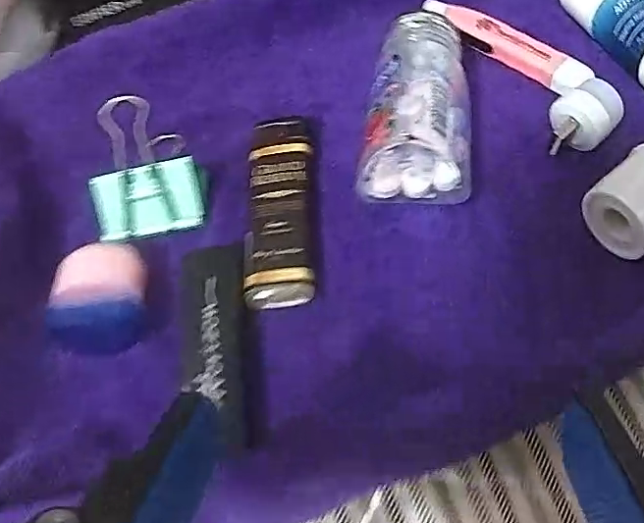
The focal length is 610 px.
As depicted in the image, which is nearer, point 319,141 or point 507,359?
point 507,359

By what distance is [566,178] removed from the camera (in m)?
0.213

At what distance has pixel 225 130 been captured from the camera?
0.829ft

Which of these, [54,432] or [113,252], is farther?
[113,252]

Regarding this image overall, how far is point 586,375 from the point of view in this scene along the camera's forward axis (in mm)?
153

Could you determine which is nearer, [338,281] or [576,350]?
[576,350]

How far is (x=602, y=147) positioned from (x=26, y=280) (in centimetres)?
23.2

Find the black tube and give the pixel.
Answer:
(226, 340)

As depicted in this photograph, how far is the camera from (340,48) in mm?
267

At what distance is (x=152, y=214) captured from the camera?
22.5cm

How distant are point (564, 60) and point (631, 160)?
69 mm

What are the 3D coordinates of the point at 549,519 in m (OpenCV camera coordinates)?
(0.066, 0.078, 0.159)

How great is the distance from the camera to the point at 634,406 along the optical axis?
169 mm

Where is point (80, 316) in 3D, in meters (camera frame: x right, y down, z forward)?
(-0.084, 0.019, 0.196)

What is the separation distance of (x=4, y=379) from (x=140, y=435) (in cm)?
5.3

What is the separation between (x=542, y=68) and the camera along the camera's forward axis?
0.232 metres

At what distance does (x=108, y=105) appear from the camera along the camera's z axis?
262 millimetres

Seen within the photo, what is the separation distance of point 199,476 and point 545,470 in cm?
11.1
